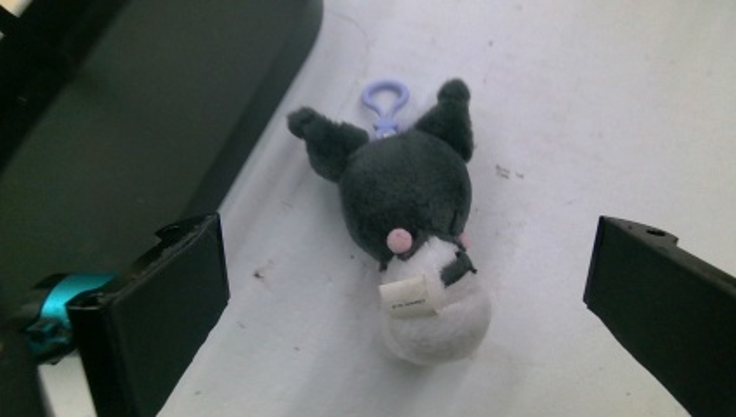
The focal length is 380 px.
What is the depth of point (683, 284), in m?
0.070
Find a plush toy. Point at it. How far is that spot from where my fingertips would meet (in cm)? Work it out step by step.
Where the fingertips would meet: at (400, 233), depth ≈ 11.4 cm
Plush toy: at (400, 174), depth ≈ 15.9 cm
Forward = object depth − fingertip depth = 15.9 − 11.4 = 4.5 cm
Right of the fingertips ≈ 0.4 cm
Down from the fingertips ≈ -2.2 cm
Total distance = √(forward² + right² + down²) = √(4.5² + 0.4² + (-2.2)²) = 5.0 cm
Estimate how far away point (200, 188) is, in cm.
18.8
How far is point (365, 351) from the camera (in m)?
0.192
